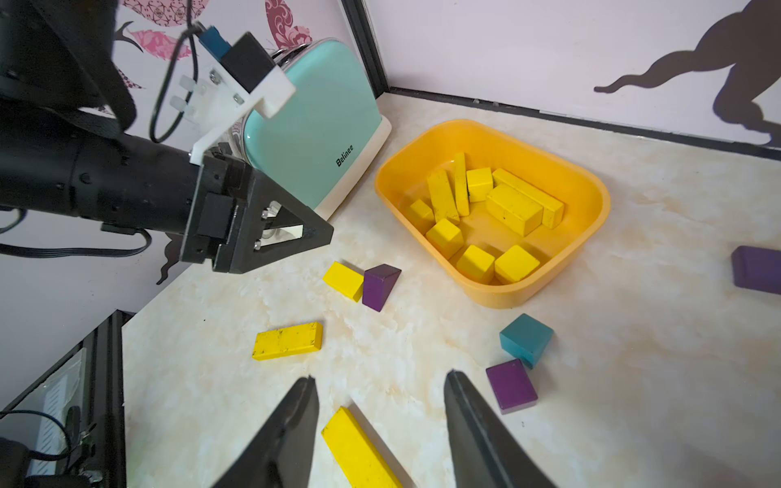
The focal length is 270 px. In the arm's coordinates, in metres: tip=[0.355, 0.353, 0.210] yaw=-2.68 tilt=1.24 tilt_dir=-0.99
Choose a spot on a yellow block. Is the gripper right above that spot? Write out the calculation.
Yellow block: pixel (364, 466)
Going straight down, the gripper lands at: (459, 461)
Error right in the picture ≈ -0.079 m
Error up in the picture ≈ -0.002 m
Picture right, in the arm's axes = (cos(yaw), sin(yaw)) = (cos(-2.68), sin(-2.68)) = (-0.895, -0.445)
Picture up, in the arm's axes = (-sin(yaw), cos(yaw)) = (0.445, -0.895)
Move = error right × picture right + error up × picture up = -0.079 × (-0.895, -0.445) + (-0.002) × (0.445, -0.895) = (0.070, 0.037) m
Target = tip + move = (0.355, 0.353) + (0.070, 0.037) = (0.425, 0.390) m
Length of the move = √(0.070² + 0.037²) = 0.079 m
Lined up (within 0.02 m)? 0.079 ≥ 0.02, so no
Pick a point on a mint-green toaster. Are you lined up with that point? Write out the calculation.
Mint-green toaster: pixel (315, 146)
Going straight down, the gripper lands at: (459, 461)
Error right in the picture ≈ -0.128 m
Error up in the picture ≈ 0.335 m
Picture right, in the arm's axes = (cos(yaw), sin(yaw)) = (cos(-2.68), sin(-2.68)) = (-0.895, -0.445)
Picture up, in the arm's axes = (-sin(yaw), cos(yaw)) = (0.445, -0.895)
Move = error right × picture right + error up × picture up = -0.128 × (-0.895, -0.445) + 0.335 × (0.445, -0.895) = (0.264, -0.243) m
Target = tip + move = (0.355, 0.353) + (0.264, -0.243) = (0.619, 0.110) m
Length of the move = √(0.264² + (-0.243)²) = 0.359 m
Lined up (within 0.02 m)? 0.359 ≥ 0.02, so no
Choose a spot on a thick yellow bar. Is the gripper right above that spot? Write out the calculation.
Thick yellow bar: pixel (297, 339)
Going straight down, the gripper lands at: (459, 461)
Error right in the picture ≈ -0.172 m
Error up in the picture ≈ 0.113 m
Picture right, in the arm's axes = (cos(yaw), sin(yaw)) = (cos(-2.68), sin(-2.68)) = (-0.895, -0.445)
Picture up, in the arm's axes = (-sin(yaw), cos(yaw)) = (0.445, -0.895)
Move = error right × picture right + error up × picture up = -0.172 × (-0.895, -0.445) + 0.113 × (0.445, -0.895) = (0.204, -0.025) m
Target = tip + move = (0.355, 0.353) + (0.204, -0.025) = (0.559, 0.328) m
Length of the move = √(0.204² + (-0.025)²) = 0.206 m
Lined up (within 0.02 m)? 0.206 ≥ 0.02, so no
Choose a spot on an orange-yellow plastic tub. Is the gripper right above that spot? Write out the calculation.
Orange-yellow plastic tub: pixel (492, 149)
Going straight down, the gripper lands at: (459, 461)
Error right in the picture ≈ 0.106 m
Error up in the picture ≈ 0.294 m
Picture right, in the arm's axes = (cos(yaw), sin(yaw)) = (cos(-2.68), sin(-2.68)) = (-0.895, -0.445)
Picture up, in the arm's axes = (-sin(yaw), cos(yaw)) = (0.445, -0.895)
Move = error right × picture right + error up × picture up = 0.106 × (-0.895, -0.445) + 0.294 × (0.445, -0.895) = (0.036, -0.310) m
Target = tip + move = (0.355, 0.353) + (0.036, -0.310) = (0.391, 0.043) m
Length of the move = √(0.036² + (-0.310)²) = 0.312 m
Lined up (within 0.02 m)? 0.312 ≥ 0.02, so no
